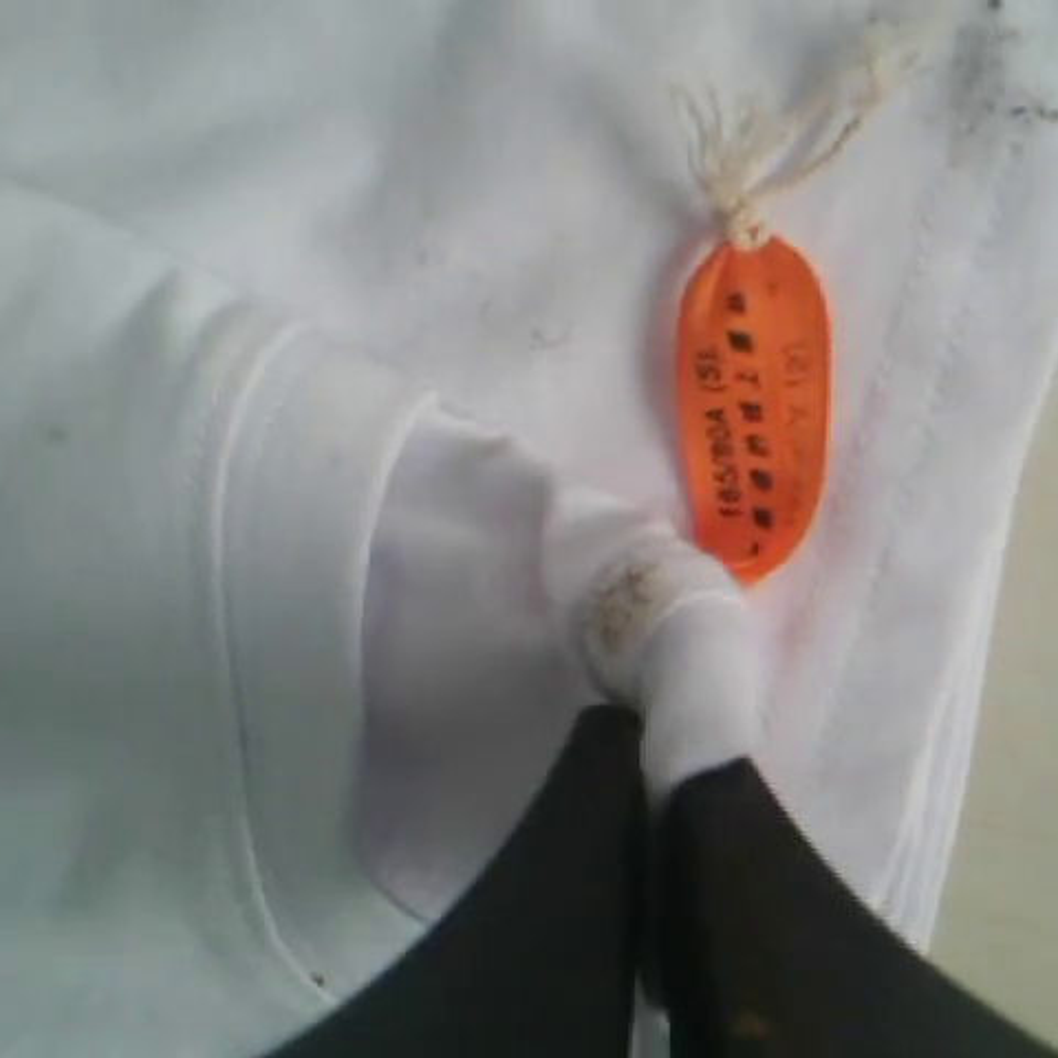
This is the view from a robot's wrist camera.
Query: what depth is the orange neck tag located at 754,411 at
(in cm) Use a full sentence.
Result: The orange neck tag located at 754,411 sits 13.5 cm from the camera.
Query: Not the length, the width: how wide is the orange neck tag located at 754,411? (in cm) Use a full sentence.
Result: To grasp the orange neck tag located at 754,411, the gripper must open about 1.9 cm.
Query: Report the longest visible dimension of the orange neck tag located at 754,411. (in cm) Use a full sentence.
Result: The estimated length of the orange neck tag located at 754,411 is 4.5 cm.
